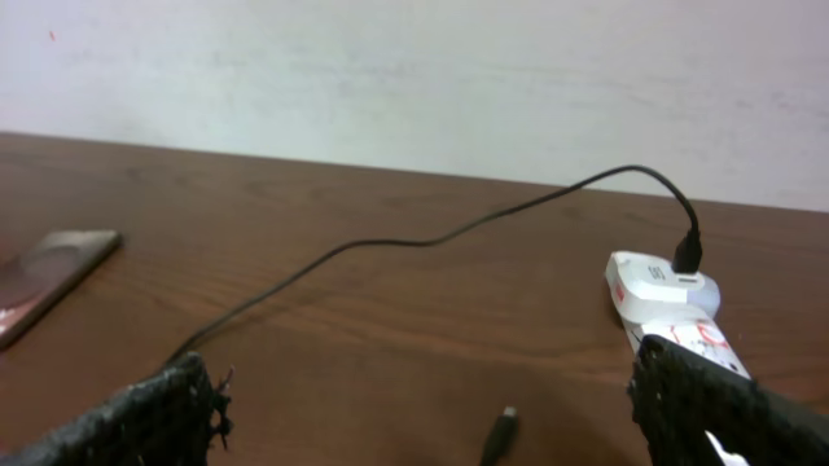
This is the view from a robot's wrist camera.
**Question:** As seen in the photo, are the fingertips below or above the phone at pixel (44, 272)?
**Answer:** below

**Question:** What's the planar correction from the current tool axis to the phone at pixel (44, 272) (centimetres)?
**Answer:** left by 33.9 centimetres, then down by 12.3 centimetres

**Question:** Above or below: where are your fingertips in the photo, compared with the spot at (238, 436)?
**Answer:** above

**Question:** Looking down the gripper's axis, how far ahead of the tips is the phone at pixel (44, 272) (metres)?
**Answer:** 0.258 metres

